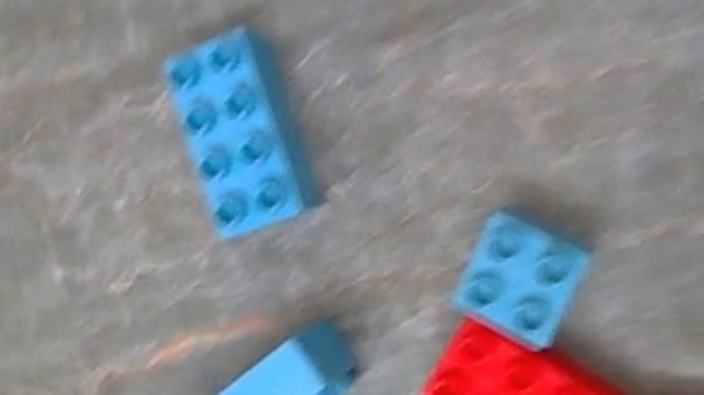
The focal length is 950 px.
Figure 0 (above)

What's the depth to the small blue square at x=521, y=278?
roughly 285 mm
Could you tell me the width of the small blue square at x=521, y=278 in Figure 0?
roughly 33 mm
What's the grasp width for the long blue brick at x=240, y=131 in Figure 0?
roughly 37 mm
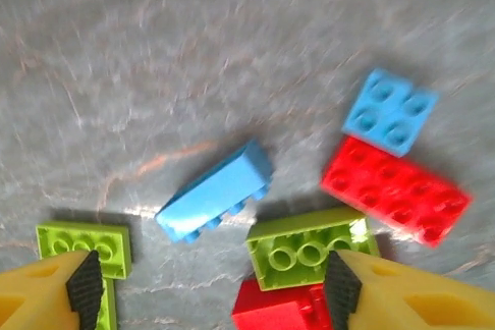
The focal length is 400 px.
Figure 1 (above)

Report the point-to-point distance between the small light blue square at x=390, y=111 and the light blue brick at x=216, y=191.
roughly 94 mm
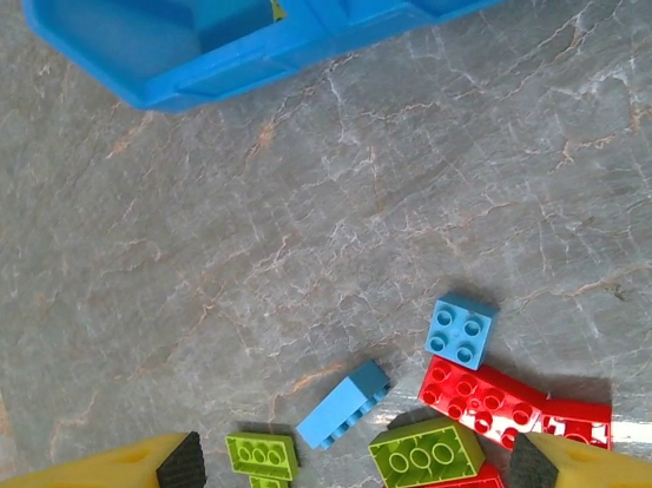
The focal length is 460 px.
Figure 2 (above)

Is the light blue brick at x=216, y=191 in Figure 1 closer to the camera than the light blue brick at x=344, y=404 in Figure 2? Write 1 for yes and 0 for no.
1
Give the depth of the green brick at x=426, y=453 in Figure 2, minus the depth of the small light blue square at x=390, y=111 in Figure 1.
87 mm
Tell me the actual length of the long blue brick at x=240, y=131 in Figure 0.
roughly 64 mm
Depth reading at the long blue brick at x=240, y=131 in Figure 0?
roughly 311 mm
